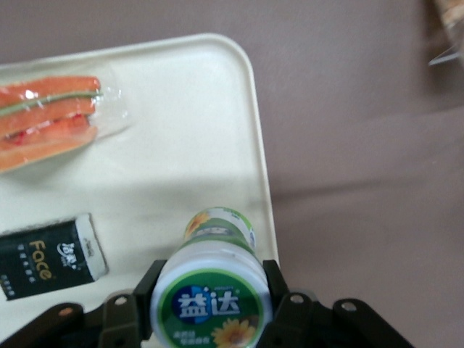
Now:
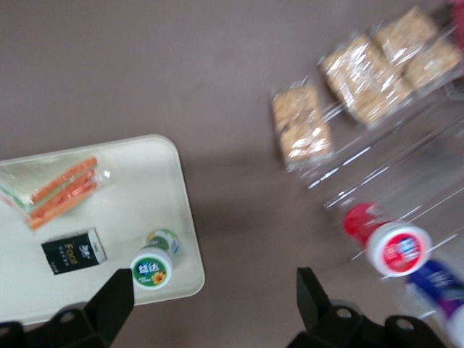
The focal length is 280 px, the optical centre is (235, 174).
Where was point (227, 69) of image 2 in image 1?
out of view
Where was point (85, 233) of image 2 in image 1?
[71, 221]
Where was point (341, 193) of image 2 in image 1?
out of view
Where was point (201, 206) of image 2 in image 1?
[284, 178]
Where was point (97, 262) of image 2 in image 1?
[90, 278]
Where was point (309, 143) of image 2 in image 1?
out of view
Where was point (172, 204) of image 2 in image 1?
[233, 172]
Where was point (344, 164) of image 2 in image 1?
out of view
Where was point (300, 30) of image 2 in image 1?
out of view
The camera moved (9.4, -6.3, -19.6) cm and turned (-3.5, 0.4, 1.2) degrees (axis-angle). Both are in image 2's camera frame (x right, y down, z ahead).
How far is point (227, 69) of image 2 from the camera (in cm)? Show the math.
Same point in image 1: out of view, so can't triangulate
Depth ≈ 39.1 cm
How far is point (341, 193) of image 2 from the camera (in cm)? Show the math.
Same point in image 1: out of view, so can't triangulate
Depth ≈ 44.0 cm
